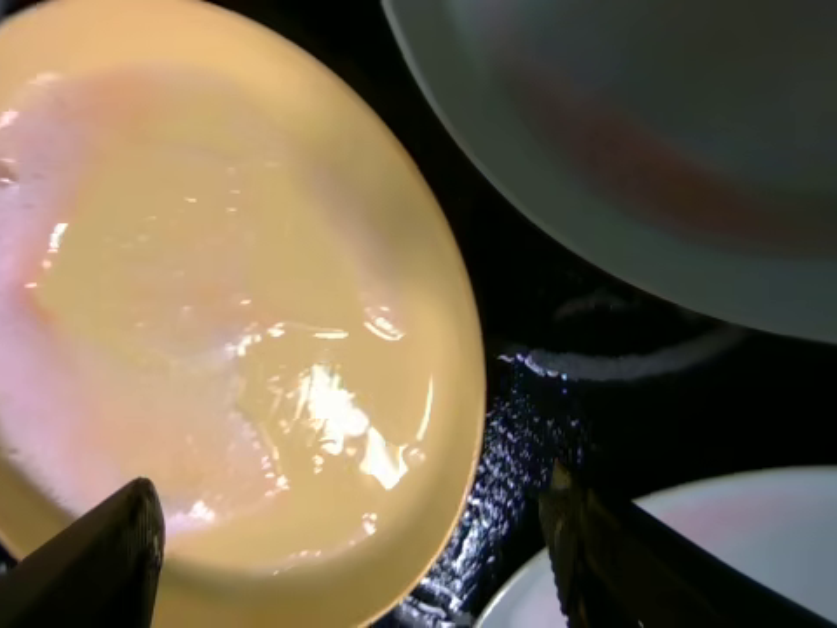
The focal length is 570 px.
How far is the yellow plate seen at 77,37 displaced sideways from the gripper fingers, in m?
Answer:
0.064 left
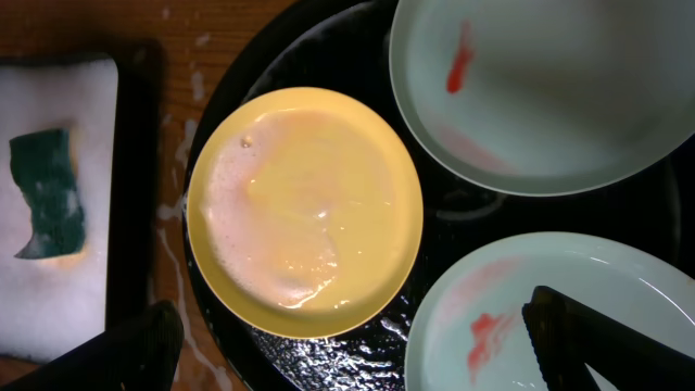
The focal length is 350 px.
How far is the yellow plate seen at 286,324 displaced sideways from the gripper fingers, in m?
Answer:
0.045 left
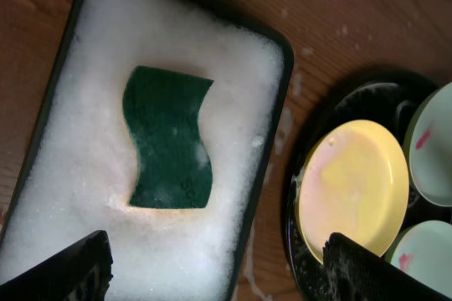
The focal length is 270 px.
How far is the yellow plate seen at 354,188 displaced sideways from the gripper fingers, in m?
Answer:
0.174 right
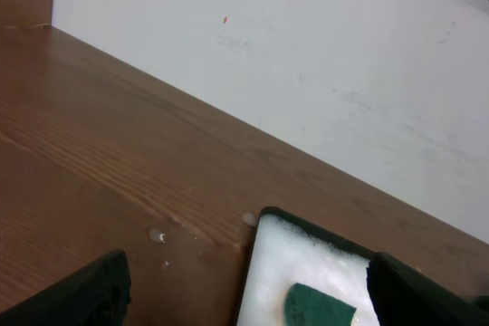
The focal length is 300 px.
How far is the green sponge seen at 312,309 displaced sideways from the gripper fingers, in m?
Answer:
0.058 right
